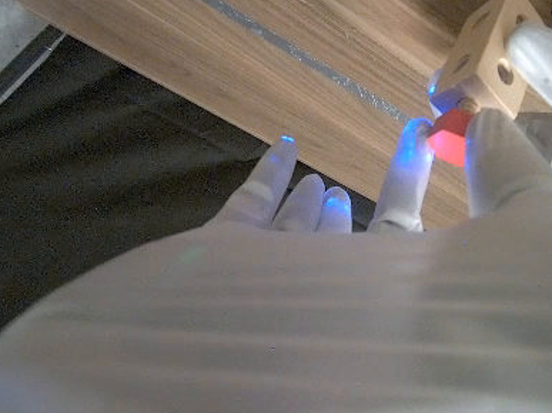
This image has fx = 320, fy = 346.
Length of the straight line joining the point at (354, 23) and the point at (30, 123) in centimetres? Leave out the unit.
52.3
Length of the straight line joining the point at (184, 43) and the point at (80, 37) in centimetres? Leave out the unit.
21.6
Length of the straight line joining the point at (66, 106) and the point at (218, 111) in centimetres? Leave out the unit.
22.8
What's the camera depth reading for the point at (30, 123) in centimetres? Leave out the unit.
58.8
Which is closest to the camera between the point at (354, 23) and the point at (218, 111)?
point at (354, 23)
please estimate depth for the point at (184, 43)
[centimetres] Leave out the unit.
46.6
